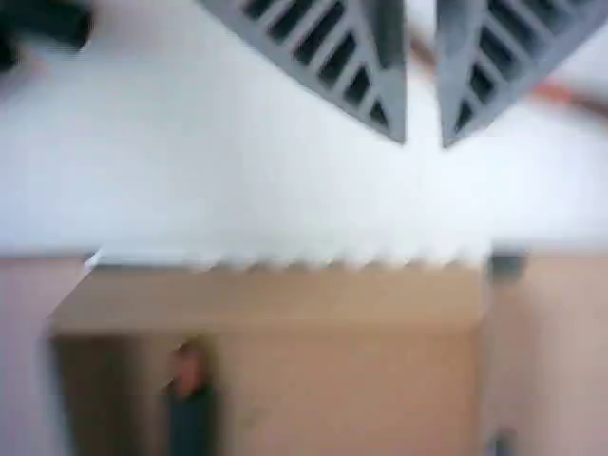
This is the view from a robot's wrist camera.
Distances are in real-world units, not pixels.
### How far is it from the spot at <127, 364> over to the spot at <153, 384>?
2 centimeters

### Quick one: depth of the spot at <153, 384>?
29 centimeters

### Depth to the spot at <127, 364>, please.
29 centimeters

